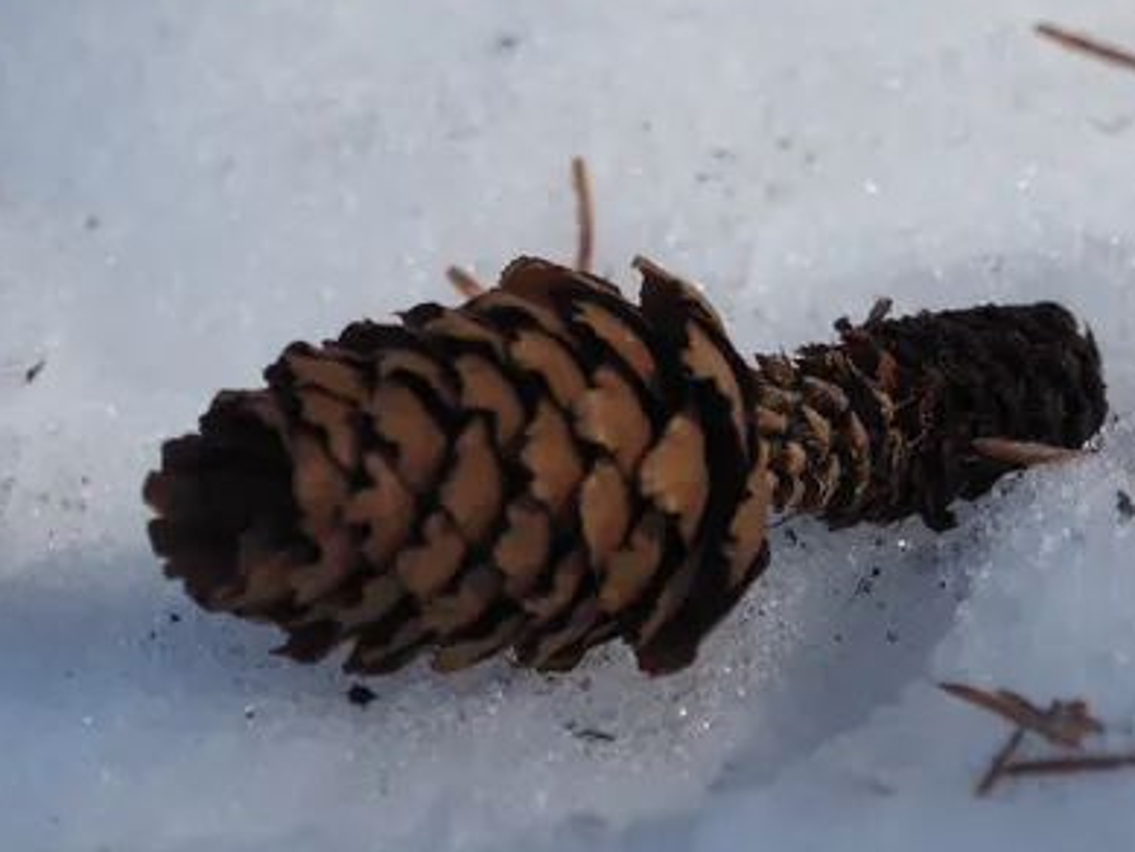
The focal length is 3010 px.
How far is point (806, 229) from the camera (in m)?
0.285
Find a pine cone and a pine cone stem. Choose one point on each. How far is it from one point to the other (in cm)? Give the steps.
Pine cone: pixel (582, 465), depth ≈ 23.7 cm
Pine cone stem: pixel (920, 409), depth ≈ 25.5 cm
Gap across the image ≈ 3.0 cm
Depth gap = 25.5 - 23.7 = 1.8 cm
Distance = sqrt(gap across the image^2 + depth gap^2) = sqrt(3.0^2 + 1.8^2) = 3.5 cm
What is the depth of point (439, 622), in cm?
24.0
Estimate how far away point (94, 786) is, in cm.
24.8
